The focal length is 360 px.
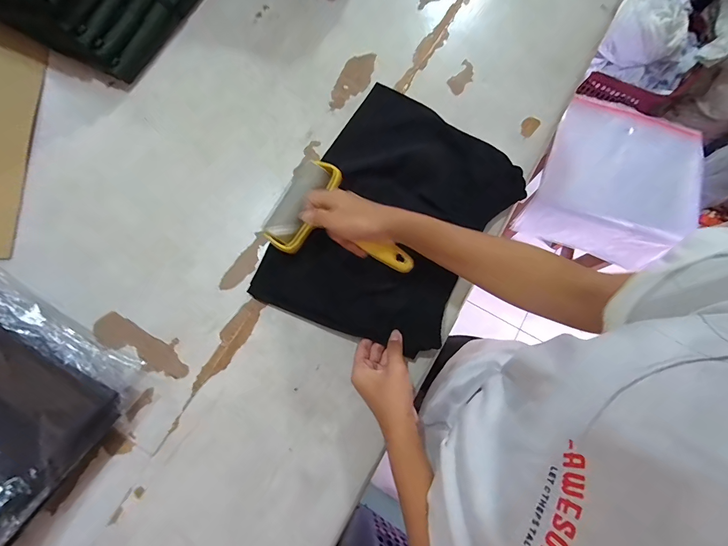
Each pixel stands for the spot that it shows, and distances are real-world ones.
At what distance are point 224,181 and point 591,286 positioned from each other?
1.471 ft

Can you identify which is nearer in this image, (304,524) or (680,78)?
(304,524)

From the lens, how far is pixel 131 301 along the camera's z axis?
1.461ft

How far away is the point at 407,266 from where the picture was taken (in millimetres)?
401

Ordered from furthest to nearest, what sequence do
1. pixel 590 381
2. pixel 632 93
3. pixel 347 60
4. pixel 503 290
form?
1. pixel 632 93
2. pixel 347 60
3. pixel 503 290
4. pixel 590 381

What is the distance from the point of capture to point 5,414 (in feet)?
1.175

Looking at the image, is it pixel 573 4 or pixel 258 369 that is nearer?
pixel 258 369

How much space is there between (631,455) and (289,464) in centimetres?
34.1

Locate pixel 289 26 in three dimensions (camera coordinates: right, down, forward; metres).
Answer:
(-0.116, -0.381, 0.553)

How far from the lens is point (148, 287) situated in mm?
448

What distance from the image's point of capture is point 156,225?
1.534 ft

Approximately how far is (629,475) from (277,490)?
13.94 inches

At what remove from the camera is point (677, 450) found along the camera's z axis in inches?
6.24

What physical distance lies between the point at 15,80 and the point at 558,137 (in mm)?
953

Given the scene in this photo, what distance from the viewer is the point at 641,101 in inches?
47.07

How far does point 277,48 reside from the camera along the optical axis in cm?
54.2

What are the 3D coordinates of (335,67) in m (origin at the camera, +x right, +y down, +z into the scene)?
(-0.043, -0.309, 0.538)

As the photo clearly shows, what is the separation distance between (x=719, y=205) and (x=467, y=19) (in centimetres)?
121.8

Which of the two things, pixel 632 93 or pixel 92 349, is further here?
pixel 632 93

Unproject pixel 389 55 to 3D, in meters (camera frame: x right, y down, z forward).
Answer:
(0.039, -0.330, 0.543)

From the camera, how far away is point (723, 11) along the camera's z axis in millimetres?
1167

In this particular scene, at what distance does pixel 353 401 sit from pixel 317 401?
42 mm

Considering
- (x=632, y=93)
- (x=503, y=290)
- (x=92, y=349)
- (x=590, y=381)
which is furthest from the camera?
(x=632, y=93)
